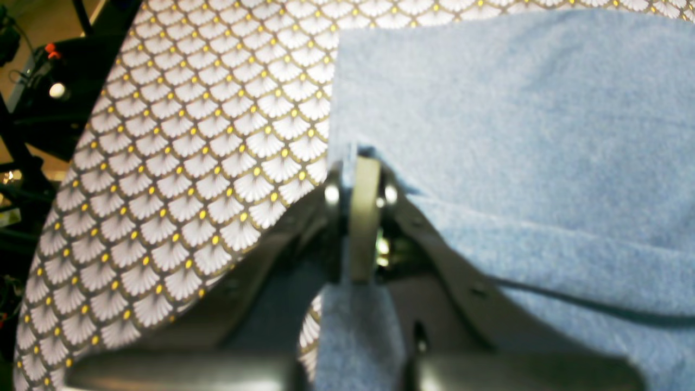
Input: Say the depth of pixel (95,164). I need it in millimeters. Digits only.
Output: 280
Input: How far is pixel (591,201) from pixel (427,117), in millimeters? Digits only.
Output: 130
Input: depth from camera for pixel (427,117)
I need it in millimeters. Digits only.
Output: 243
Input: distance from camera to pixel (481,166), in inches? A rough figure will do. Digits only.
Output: 9
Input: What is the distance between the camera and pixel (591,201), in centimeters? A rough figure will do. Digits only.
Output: 20
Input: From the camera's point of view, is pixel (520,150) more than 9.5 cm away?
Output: yes
